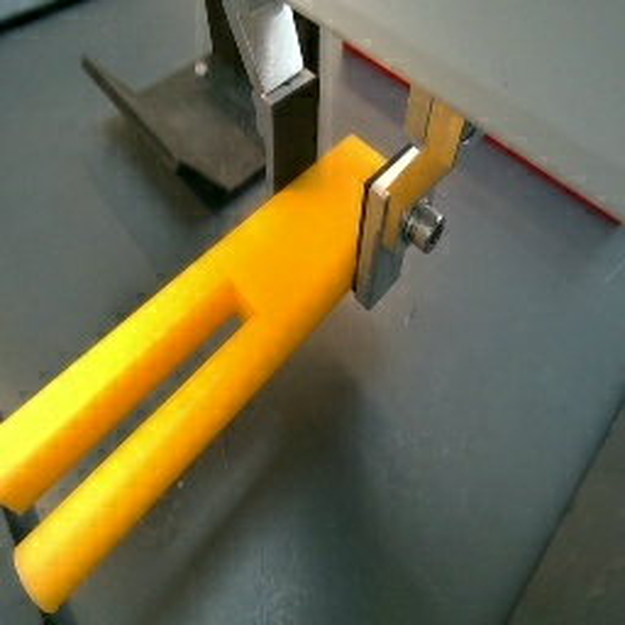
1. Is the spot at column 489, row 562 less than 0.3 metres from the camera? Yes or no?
yes
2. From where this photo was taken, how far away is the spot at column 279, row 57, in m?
0.128 metres
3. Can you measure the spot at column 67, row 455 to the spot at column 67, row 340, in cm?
11.0 centimetres
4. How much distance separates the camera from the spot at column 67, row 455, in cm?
10.2 centimetres
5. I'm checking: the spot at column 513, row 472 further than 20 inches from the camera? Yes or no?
no
